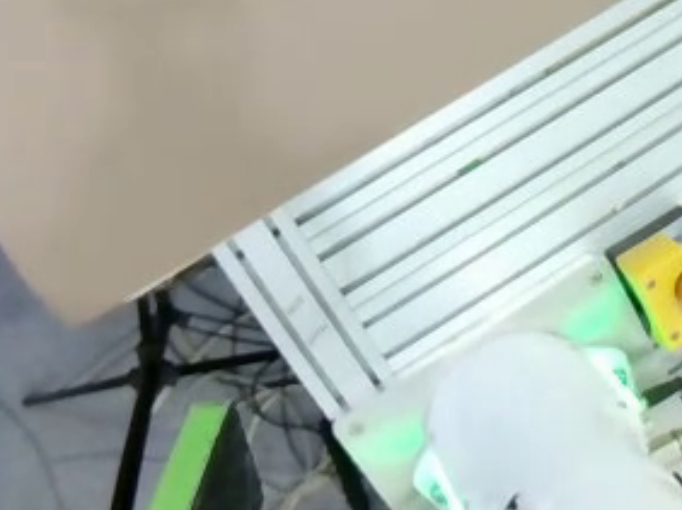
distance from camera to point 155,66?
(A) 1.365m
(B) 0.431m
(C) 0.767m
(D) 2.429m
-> (B) 0.431m
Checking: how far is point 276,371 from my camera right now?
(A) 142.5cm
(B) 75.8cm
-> (A) 142.5cm
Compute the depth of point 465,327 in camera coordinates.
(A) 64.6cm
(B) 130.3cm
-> (A) 64.6cm
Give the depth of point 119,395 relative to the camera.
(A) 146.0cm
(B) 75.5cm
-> (A) 146.0cm
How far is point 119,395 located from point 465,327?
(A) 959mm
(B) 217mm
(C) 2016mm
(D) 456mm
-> (A) 959mm
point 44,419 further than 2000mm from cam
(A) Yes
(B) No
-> (B) No
